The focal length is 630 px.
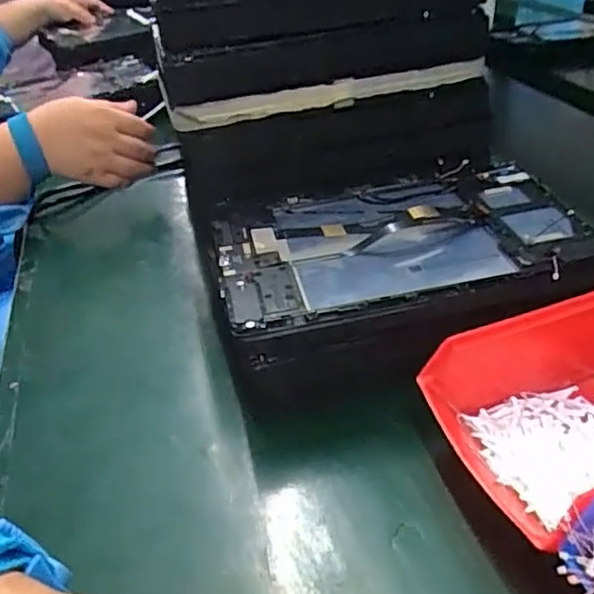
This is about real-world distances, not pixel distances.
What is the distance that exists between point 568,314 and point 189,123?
288 millimetres

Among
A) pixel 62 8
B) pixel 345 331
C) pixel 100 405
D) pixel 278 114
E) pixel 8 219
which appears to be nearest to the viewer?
pixel 345 331

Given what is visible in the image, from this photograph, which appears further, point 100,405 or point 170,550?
point 100,405

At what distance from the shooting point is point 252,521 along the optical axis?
33.6cm

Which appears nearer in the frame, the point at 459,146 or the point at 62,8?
the point at 459,146

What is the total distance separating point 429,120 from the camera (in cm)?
49.0

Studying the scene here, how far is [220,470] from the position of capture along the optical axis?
36.6 cm

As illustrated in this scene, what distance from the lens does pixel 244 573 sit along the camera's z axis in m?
0.310

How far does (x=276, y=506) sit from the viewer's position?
342 mm

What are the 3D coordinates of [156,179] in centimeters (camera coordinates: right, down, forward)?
(-15.6, -13.0, 70.3)

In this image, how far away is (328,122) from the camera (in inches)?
18.99

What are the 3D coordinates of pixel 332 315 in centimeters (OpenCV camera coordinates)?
(2.0, 1.1, 36.4)

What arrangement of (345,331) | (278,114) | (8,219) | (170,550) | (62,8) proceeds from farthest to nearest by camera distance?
1. (62,8)
2. (8,219)
3. (278,114)
4. (345,331)
5. (170,550)

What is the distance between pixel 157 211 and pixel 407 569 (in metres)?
0.468

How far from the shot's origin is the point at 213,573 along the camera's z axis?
0.310 meters

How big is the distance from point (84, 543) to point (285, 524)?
104mm

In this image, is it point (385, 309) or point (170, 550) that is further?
point (385, 309)

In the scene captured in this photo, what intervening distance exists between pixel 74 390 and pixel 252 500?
16.6 centimetres

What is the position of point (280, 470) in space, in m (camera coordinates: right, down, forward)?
(-0.009, 0.099, 0.363)

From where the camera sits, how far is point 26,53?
44.00 inches

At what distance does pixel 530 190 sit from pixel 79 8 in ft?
3.183

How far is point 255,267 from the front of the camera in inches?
16.02

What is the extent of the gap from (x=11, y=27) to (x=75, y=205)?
593mm
